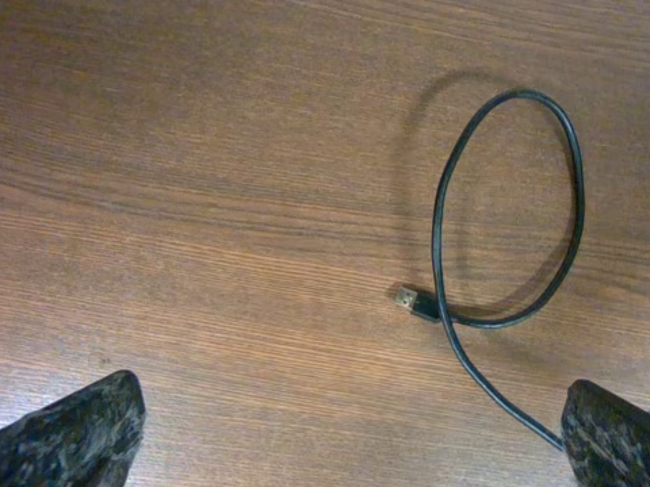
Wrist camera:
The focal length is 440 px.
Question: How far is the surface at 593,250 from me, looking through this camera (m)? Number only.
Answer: 0.287

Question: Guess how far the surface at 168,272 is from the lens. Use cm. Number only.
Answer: 29.9

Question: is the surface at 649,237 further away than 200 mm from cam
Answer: yep

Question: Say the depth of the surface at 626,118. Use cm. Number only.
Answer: 29.6

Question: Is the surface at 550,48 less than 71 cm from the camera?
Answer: yep

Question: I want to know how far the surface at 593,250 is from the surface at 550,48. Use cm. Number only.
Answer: 15.0

